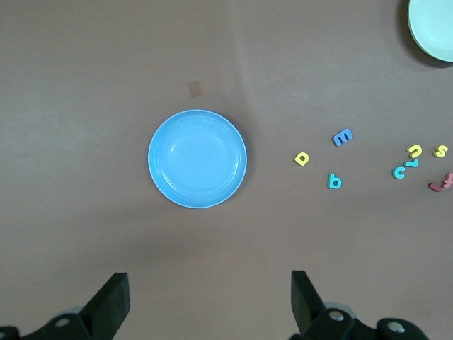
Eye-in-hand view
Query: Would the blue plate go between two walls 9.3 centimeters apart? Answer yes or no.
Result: no
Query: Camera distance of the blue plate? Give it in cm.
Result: roughly 56.8 centimeters
